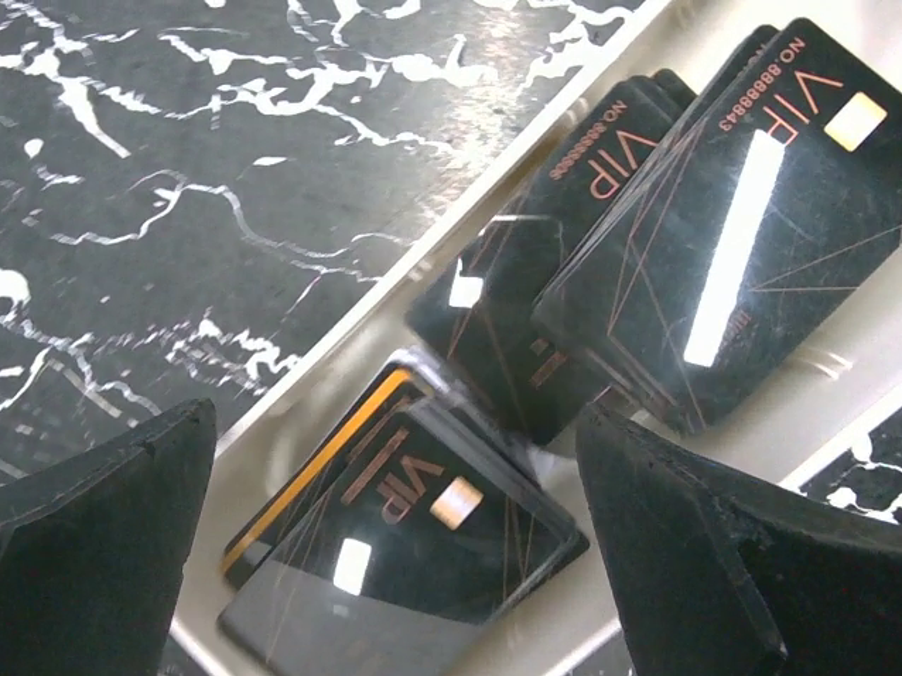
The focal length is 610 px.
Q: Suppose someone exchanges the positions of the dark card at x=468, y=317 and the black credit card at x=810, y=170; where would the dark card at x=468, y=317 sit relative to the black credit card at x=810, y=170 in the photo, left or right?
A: right
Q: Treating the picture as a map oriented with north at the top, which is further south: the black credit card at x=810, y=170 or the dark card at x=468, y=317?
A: the dark card
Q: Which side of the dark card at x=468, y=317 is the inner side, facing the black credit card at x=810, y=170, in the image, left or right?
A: right
